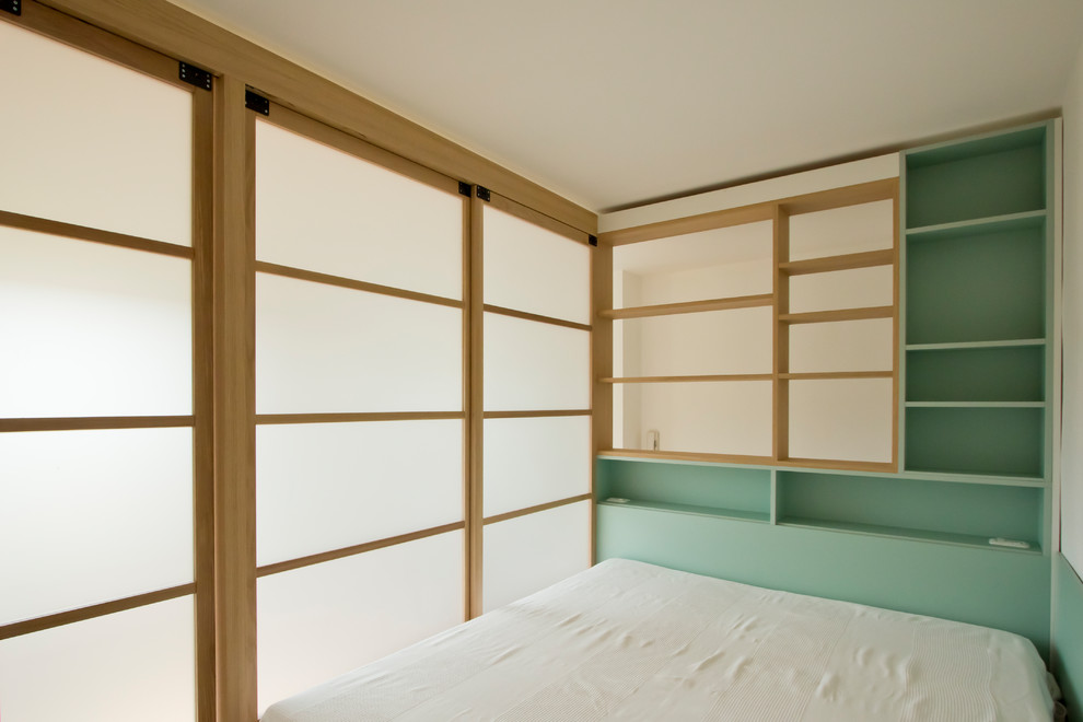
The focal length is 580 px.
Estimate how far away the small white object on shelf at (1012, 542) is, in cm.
226.2
